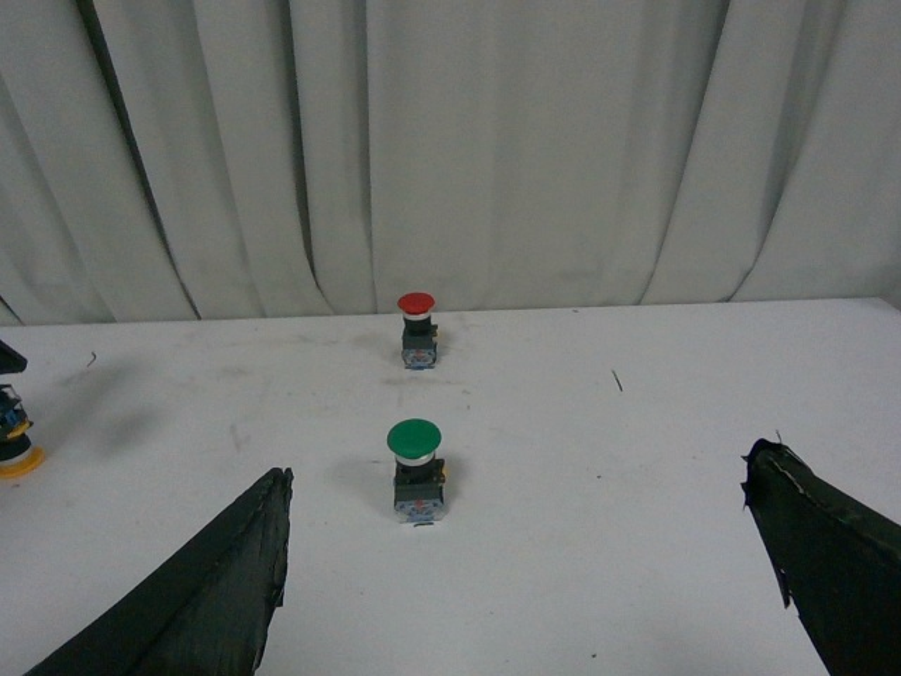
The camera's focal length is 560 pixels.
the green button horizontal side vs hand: Left.
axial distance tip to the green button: 231mm.
